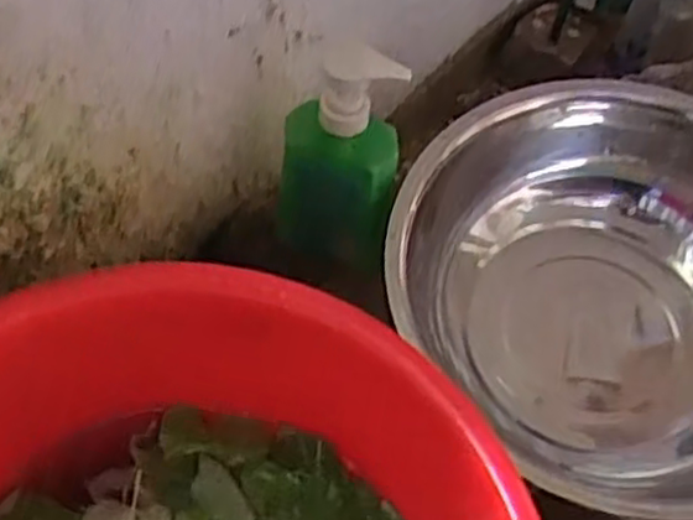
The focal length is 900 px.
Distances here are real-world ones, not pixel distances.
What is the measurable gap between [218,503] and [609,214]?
38.6 centimetres

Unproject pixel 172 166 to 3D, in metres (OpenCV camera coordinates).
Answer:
(-0.126, -0.068, 0.648)

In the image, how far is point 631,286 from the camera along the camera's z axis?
2.545 feet

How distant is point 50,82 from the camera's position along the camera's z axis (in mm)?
490

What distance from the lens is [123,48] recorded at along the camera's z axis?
20.33 inches

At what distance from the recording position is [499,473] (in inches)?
17.04

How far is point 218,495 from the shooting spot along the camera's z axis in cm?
54.8

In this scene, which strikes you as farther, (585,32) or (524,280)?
(585,32)

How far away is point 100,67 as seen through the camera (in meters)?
0.51

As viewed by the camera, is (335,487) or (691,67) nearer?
(335,487)

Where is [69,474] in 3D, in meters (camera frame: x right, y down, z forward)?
(-0.177, 0.138, 0.569)

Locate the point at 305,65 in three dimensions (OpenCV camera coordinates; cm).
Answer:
(-3.3, -15.5, 71.6)

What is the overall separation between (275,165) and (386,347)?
33.6 centimetres

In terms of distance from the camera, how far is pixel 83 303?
1.575ft

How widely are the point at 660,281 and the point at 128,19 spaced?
50.0 centimetres

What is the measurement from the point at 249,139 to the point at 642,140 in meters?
0.31

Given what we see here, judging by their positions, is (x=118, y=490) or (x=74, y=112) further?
(x=118, y=490)

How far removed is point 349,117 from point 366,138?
2.4 cm

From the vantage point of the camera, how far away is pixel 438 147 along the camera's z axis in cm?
69.2

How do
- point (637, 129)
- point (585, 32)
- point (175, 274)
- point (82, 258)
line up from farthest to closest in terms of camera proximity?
1. point (585, 32)
2. point (637, 129)
3. point (82, 258)
4. point (175, 274)

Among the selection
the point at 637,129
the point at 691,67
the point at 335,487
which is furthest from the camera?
the point at 691,67

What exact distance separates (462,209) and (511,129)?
0.245 feet

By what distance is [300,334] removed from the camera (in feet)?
1.61
